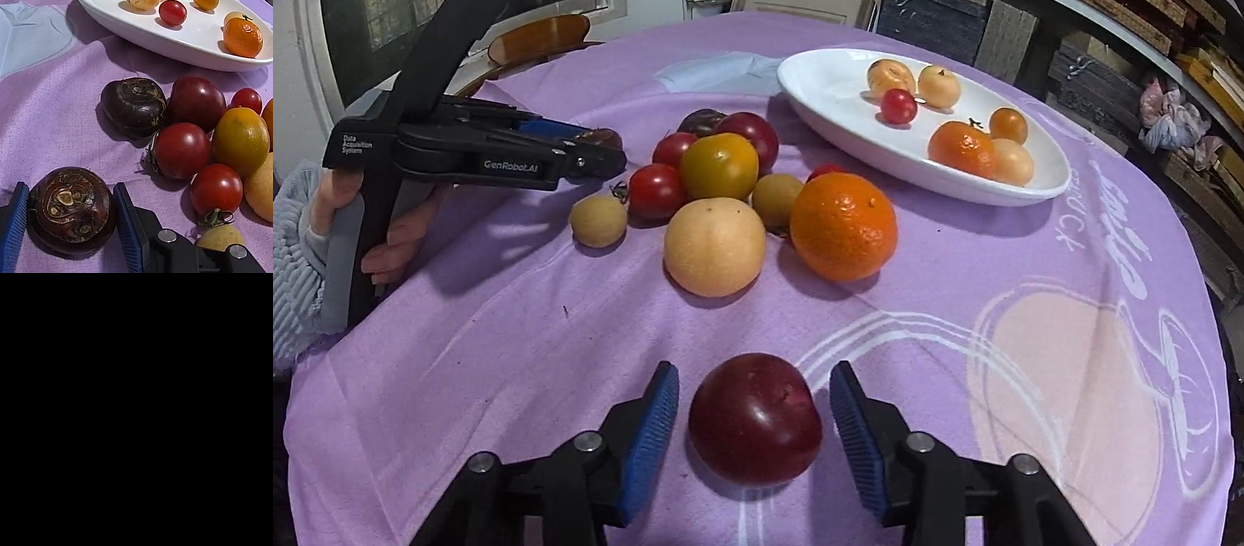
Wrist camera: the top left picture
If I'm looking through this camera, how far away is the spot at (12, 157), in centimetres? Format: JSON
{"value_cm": 12.8}
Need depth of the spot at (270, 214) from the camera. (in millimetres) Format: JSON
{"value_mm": 132}
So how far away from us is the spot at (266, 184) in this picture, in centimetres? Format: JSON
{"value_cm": 13.2}
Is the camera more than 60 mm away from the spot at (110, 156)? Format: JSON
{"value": true}
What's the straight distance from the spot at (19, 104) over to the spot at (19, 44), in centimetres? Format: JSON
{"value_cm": 8.4}
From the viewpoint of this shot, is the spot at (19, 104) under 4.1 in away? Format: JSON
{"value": false}
